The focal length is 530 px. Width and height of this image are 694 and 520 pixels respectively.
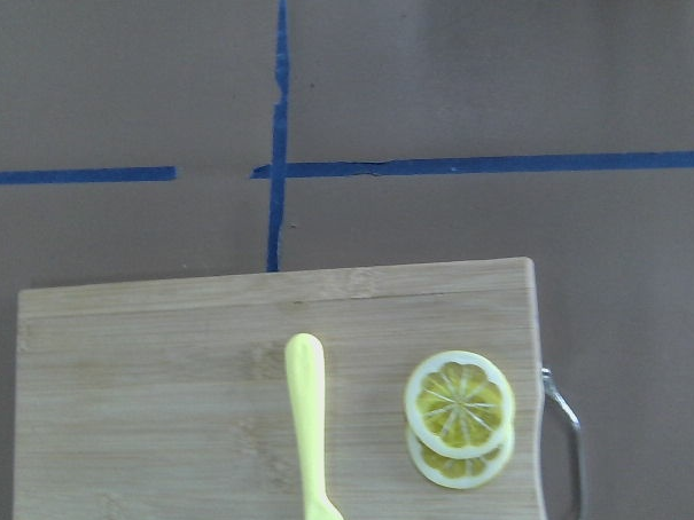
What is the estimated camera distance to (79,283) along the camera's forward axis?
36.0 centimetres

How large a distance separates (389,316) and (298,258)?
0.232 ft

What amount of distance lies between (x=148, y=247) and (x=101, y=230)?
0.123ft

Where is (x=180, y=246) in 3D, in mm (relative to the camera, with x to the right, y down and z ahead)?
(-111, -9, 352)

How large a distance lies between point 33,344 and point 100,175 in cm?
12.0

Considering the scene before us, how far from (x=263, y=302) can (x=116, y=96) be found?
0.609 feet

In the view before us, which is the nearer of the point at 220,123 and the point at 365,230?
the point at 365,230

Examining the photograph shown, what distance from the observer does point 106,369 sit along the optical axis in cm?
33.4

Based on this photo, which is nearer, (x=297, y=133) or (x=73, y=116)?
(x=297, y=133)

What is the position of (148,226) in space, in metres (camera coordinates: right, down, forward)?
(-0.134, -0.023, 0.357)

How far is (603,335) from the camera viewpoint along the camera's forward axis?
30.8 cm

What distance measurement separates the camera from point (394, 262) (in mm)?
329

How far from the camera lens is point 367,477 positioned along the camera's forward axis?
0.303 m

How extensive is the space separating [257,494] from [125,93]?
0.281 metres

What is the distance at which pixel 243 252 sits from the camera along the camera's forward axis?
345 mm

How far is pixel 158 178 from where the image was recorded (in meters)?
0.359

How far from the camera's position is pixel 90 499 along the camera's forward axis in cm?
32.5

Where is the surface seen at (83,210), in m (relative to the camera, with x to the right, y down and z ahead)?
(-0.183, -0.035, 0.366)

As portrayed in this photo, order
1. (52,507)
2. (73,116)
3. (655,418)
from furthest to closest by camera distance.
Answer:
(73,116) → (52,507) → (655,418)

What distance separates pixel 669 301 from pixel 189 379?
0.285 meters

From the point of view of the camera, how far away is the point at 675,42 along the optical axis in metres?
0.317

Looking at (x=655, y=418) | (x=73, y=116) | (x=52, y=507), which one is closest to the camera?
(x=655, y=418)
